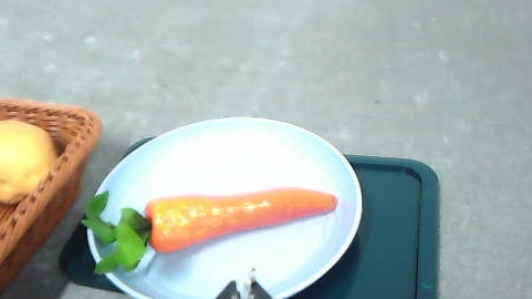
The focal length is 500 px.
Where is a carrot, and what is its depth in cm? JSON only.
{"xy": [185, 220], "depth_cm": 34.0}
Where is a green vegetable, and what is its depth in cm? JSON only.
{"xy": [131, 233], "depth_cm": 30.5}
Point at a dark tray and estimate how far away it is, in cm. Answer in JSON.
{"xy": [379, 292], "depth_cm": 32.5}
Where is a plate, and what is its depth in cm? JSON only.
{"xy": [225, 155], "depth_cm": 42.2}
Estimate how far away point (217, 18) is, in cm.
65.3
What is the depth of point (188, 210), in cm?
34.2
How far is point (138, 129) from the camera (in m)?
0.50
